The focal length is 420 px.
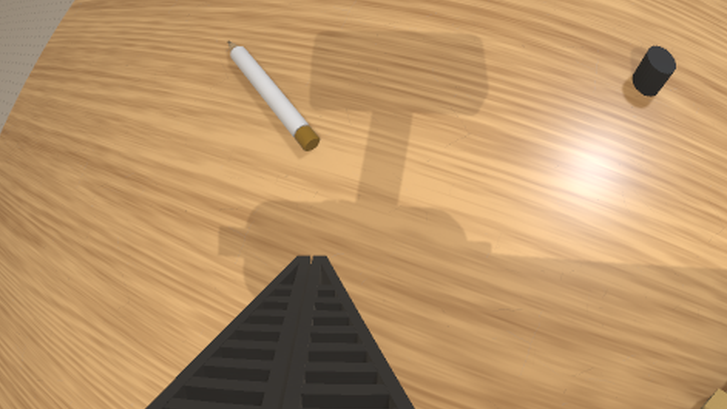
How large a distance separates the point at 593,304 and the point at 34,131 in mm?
493

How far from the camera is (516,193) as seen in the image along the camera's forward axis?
0.731 ft

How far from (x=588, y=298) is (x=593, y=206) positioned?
5.2 cm

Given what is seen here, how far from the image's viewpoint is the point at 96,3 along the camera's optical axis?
0.366 meters

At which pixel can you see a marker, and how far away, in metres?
(275,98), 0.256 metres

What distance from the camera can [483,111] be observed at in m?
0.240

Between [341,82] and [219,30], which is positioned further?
[219,30]

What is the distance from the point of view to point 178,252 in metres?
0.253

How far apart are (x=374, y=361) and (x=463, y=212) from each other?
0.153m

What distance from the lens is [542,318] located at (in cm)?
20.1

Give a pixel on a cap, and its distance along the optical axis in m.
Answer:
[653,71], 0.201 m

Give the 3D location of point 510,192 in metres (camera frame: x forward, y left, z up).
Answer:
(0.224, -0.082, 0.007)

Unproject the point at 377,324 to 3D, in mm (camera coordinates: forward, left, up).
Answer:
(217, -8, -64)

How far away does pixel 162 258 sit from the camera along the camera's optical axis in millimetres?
254

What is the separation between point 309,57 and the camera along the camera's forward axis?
27.5cm

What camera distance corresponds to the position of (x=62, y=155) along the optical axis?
0.306 meters

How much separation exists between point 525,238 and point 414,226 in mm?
62
